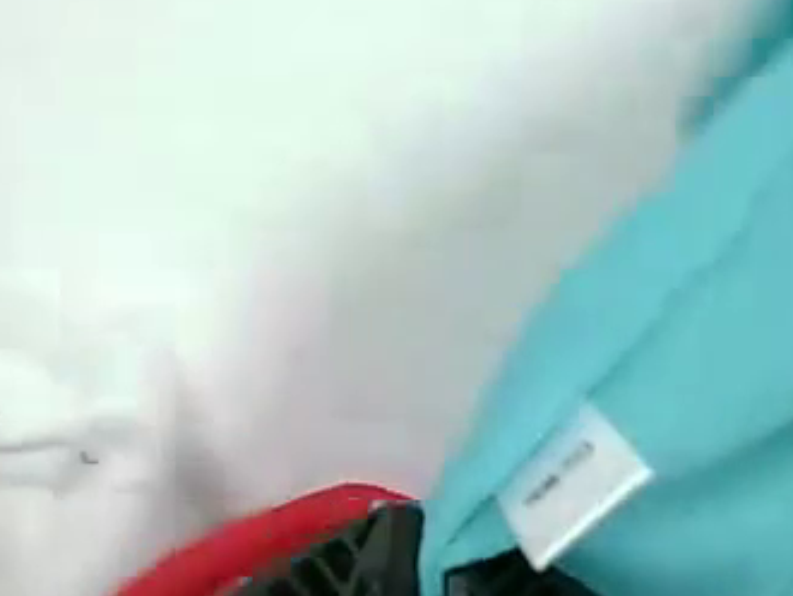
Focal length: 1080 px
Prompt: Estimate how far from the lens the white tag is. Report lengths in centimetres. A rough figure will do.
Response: 12 centimeters.

